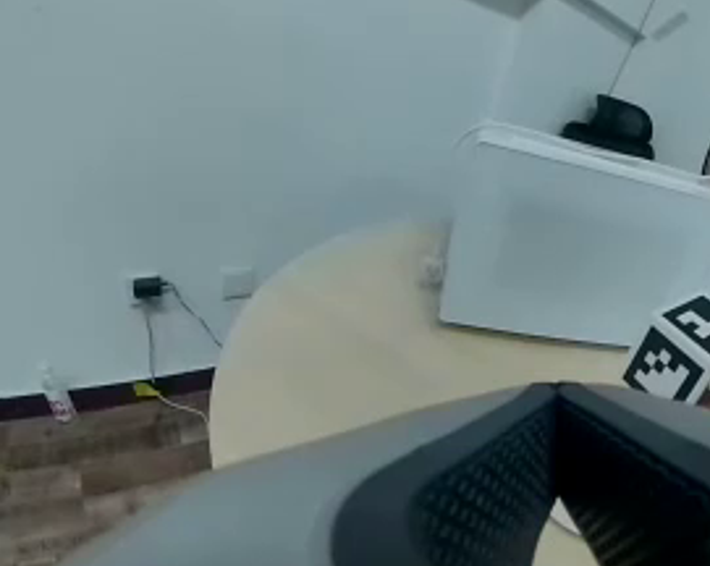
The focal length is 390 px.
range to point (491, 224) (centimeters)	45.0
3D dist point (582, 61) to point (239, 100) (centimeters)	122.9
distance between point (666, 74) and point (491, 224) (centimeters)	157.4
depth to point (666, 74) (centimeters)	117.3
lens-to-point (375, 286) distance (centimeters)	62.7
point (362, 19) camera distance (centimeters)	99.5
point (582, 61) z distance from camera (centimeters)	118.9
